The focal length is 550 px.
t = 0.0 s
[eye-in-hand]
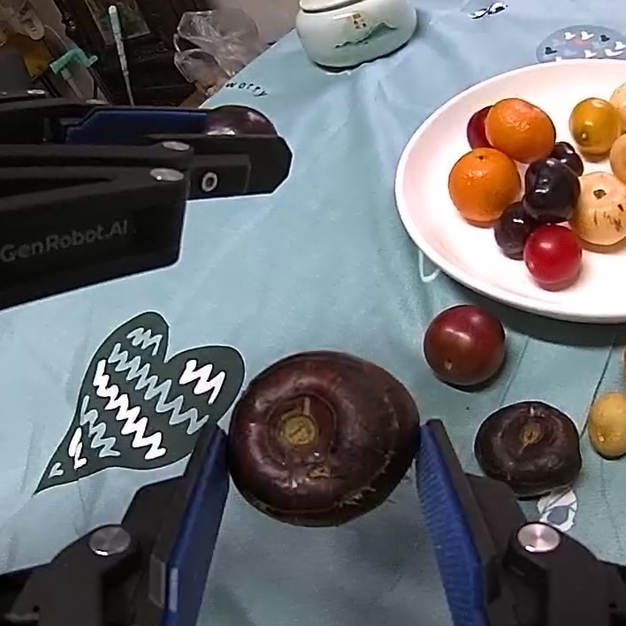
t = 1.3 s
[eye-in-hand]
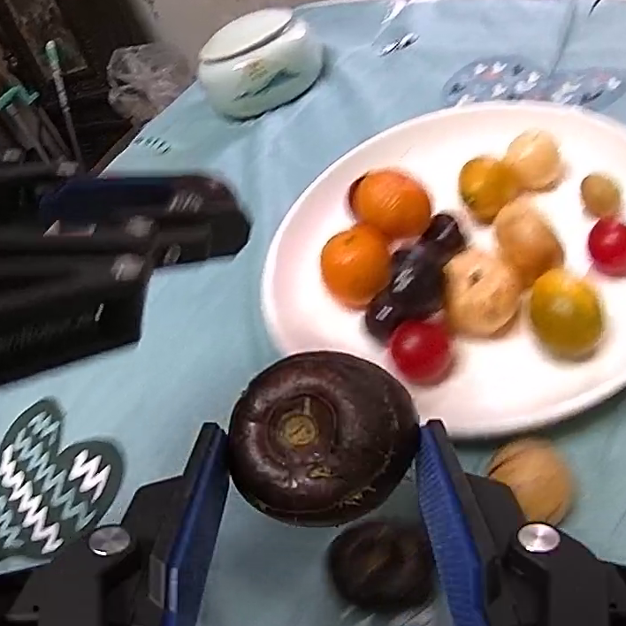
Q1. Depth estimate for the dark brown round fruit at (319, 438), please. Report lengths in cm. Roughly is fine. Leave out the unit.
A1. 11

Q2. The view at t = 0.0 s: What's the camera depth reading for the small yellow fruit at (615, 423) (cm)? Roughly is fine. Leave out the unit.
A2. 20

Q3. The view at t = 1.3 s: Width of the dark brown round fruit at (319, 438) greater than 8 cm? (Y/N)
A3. N.

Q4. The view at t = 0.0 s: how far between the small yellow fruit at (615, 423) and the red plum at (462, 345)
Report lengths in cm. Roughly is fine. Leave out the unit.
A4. 8

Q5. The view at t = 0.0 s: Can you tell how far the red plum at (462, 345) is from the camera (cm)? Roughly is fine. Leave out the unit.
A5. 25

